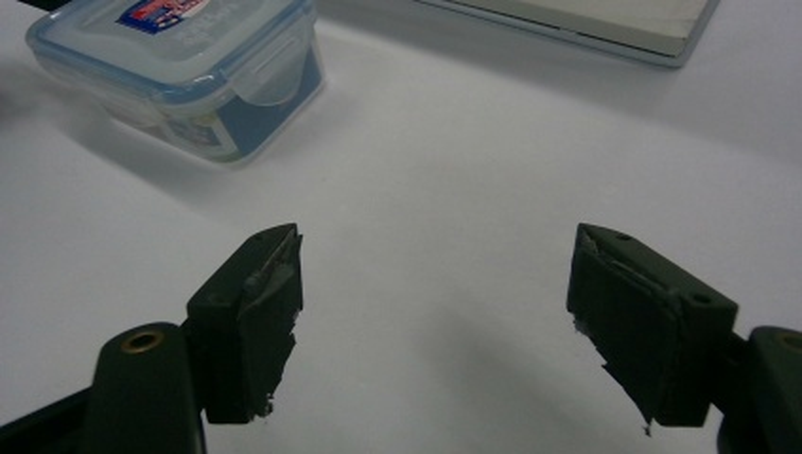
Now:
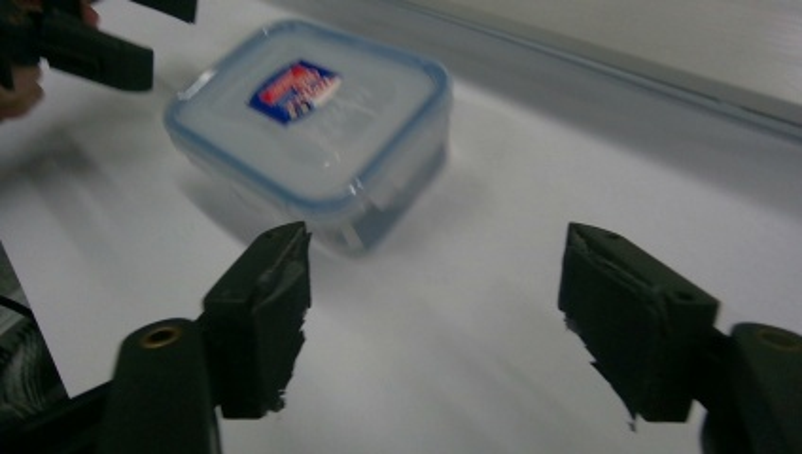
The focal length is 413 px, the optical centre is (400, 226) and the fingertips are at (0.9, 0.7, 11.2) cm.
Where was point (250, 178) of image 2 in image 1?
[114, 76]
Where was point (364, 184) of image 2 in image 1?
[226, 74]
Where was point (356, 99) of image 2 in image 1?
[224, 11]
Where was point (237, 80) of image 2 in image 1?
[111, 2]
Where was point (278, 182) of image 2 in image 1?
[142, 76]
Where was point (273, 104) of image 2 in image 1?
[143, 19]
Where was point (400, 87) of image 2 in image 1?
[266, 1]
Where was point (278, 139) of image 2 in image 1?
[146, 44]
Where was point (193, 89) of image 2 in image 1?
[67, 9]
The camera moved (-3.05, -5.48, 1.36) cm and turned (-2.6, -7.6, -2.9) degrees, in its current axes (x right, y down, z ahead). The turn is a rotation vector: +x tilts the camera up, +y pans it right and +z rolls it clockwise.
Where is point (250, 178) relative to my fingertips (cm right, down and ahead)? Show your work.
In image 1: (114, 76)
Lens distortion: small
Without the rotation = (114, 76) rotated by (2.6, 7.6, 2.9) degrees = (192, 55)
Shift in y = 55 − 178 = -123 px
Pixels from centre = 55 − 226 = -171 px
Depth = (focal length × move down − pixels from centre × move ahead) ÷ shift = (413 × (-5.48) − (-171) × 1.36) ÷ (-123) = (-2263.24 − (-232.56)) ÷ (-123) = -2030.68 ÷ (-123) = 16.5 cm
Right of the camera = (x − centre x) × depth ÷ focal length = (250 − 400) × 16.5 ÷ 413 = -6.0 cm
Down from the camera = (y − centre y) × depth ÷ focal length = (178 − 226) × 16.5 ÷ 413 = -1.9 cm
Offset = (right, down, depth) − fingertips = (-6.0, -1.9, 16.5) − (0.9, 0.7, 11.2) = (-6.9, -2.6, 5.3) cm
Between the fingers? no
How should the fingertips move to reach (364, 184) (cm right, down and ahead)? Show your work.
In image 1: (226, 74)
Lens distortion: small
Without the rotation = (226, 74) rotated by (2.6, 7.6, 2.9) degrees = (293, 53)
Shift in y = 53 − 184 = -131 px
Pixels from centre = 53 − 226 = -173 px
Depth = (focal length × move down − pixels from centre × move ahead) ÷ shift = (413 × (-5.48) − (-173) × 1.36) ÷ (-131) = (-2263.24 − (-235.28)) ÷ (-131) = -2027.96 ÷ (-131) = 15.5 cm
Right of the camera = (x − centre x) × depth ÷ focal length = (364 − 400) × 15.5 ÷ 413 = -1.4 cm
Down from the camera = (y − centre y) × depth ÷ focal length = (184 − 226) × 15.5 ÷ 413 = -1.6 cm
Offset = (right, down, depth) − fingertips = (-1.4, -1.6, 15.5) − (0.9, 0.7, 11.2) = (-2.3, -2.3, 4.3) cm
Between the fingers? no
